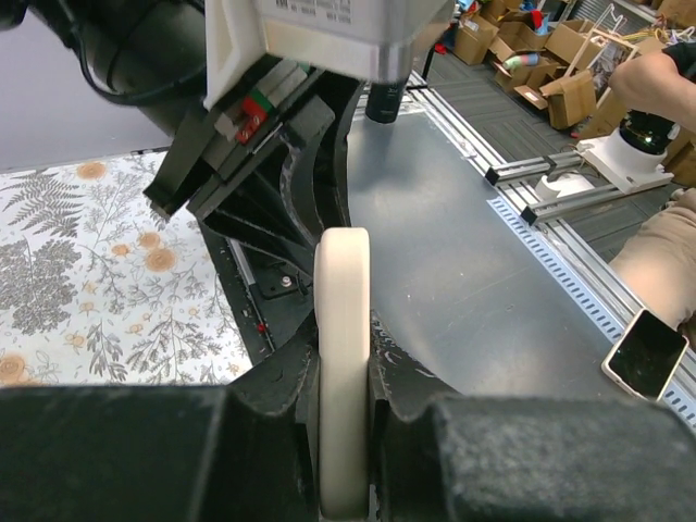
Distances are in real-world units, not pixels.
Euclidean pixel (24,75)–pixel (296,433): 0.766 m
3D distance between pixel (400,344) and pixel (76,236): 0.464 m
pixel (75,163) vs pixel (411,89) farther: Pixel (411,89)
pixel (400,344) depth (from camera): 0.560 m
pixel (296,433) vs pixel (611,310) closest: Pixel (296,433)
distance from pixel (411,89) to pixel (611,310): 0.644 m
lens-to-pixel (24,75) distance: 0.600 m
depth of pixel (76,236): 0.575 m
